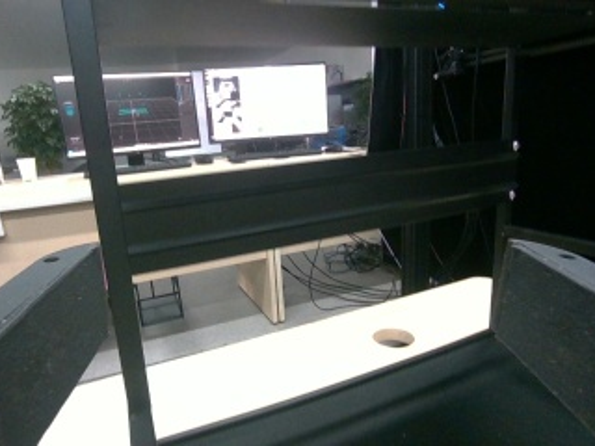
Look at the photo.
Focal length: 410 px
Q1. Need to know the nearer one: point (x=79, y=209) or point (x=196, y=80).
A1. point (x=79, y=209)

Q2. What is the distance between the camera and point (x=497, y=183)? (in m) Just the number.
A2. 0.34

Q3. How far is point (x=201, y=77) to point (x=79, y=209)? (in m) Just the number.
A3. 0.99

Q4. Distance, point (x=328, y=140) to point (x=196, y=80)? (in m) Just the number.
A4. 0.78

Q5. Which is closest to the camera between point (x=225, y=80) and point (x=439, y=129)?
A5. point (x=439, y=129)

Q6. Point (x=328, y=140) is less than 5 metres from camera, true?
A6. yes

